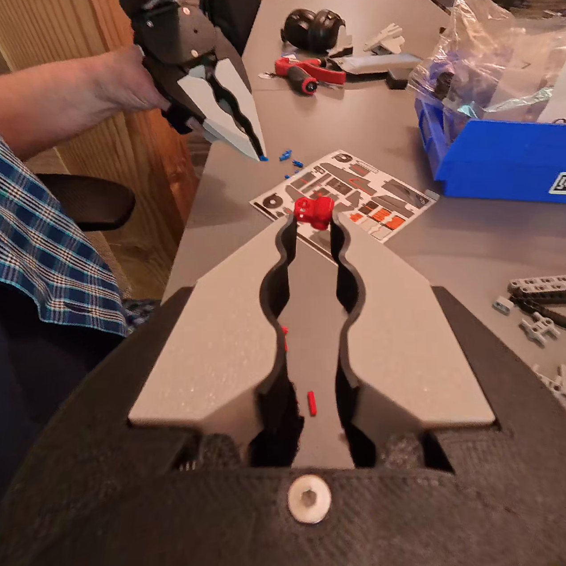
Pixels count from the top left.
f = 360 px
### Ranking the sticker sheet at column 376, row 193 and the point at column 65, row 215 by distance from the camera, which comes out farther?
The sticker sheet at column 376, row 193

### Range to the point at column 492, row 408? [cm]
6.5cm

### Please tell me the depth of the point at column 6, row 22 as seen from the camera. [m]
0.493m

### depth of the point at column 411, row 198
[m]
0.406m

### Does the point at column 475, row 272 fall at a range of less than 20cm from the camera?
Nope

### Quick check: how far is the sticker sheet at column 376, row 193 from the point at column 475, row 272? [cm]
14.9cm

